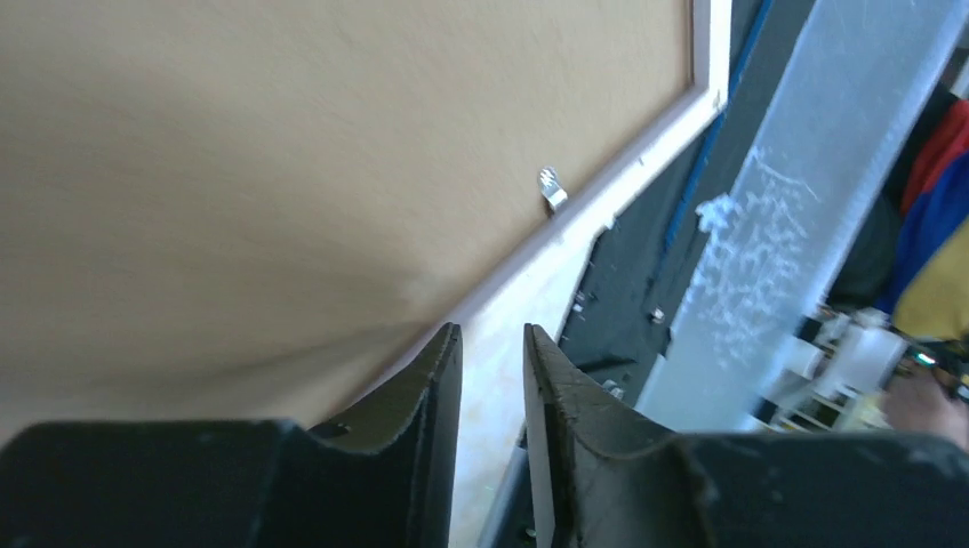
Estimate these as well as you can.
TCP to the small metal clip @ (553, 193) along tool axis = 0.059 m
the brown backing board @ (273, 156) sideways correction = left by 0.049 m
fingertip plane to the brown backing board = 0.009 m
lateral move to align with the small metal clip @ (553, 193) = right by 0.022 m
